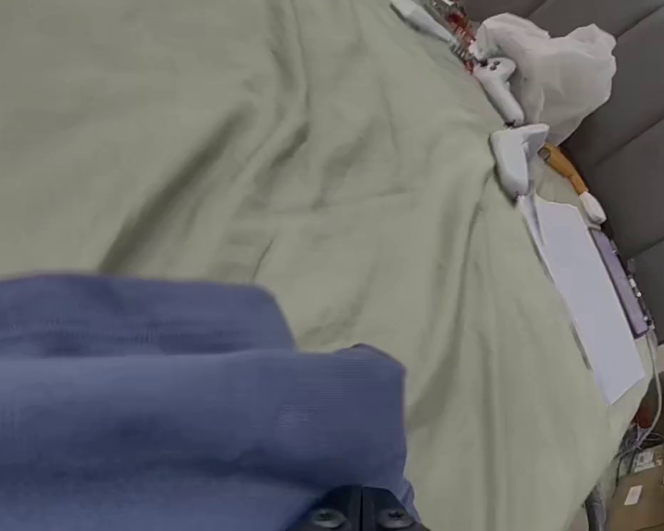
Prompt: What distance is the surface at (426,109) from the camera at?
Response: ~34.6 cm.

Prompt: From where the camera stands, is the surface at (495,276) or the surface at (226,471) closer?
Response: The surface at (226,471).

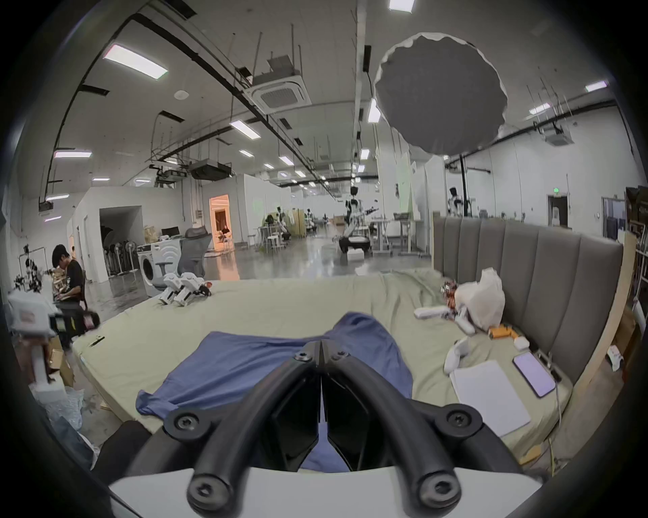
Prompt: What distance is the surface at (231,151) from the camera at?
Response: ~663.0 cm.

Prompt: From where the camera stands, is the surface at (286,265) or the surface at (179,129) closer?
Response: The surface at (286,265).

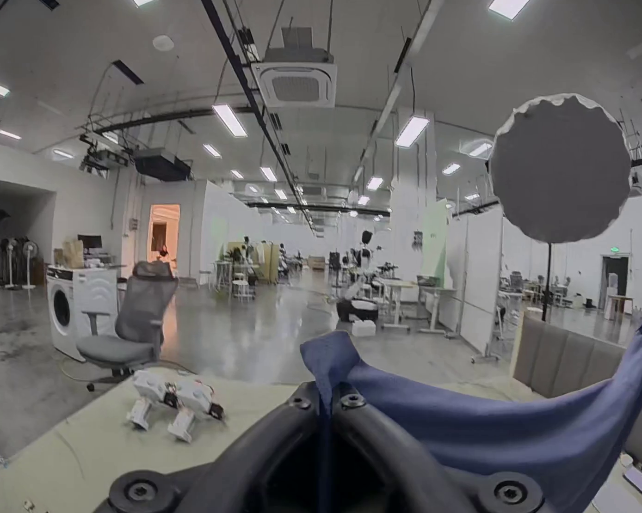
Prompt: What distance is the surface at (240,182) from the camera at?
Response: ~764.1 cm.

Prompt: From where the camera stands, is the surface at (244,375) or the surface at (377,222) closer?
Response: The surface at (244,375).

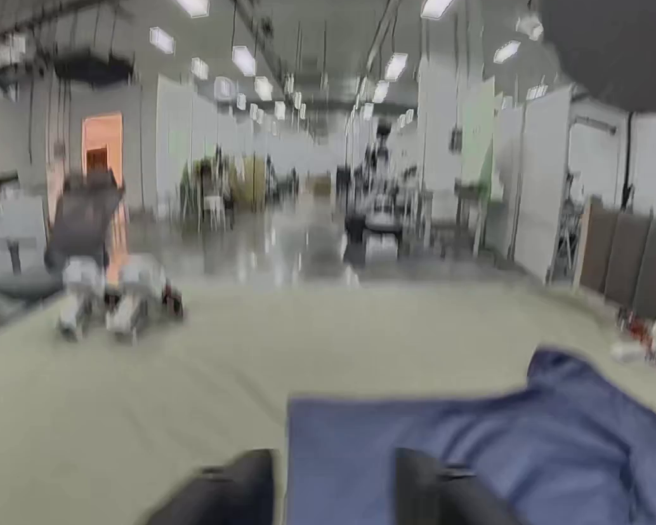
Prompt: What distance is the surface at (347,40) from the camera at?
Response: ~715.6 cm.

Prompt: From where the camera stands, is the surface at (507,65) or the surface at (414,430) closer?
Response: The surface at (414,430).

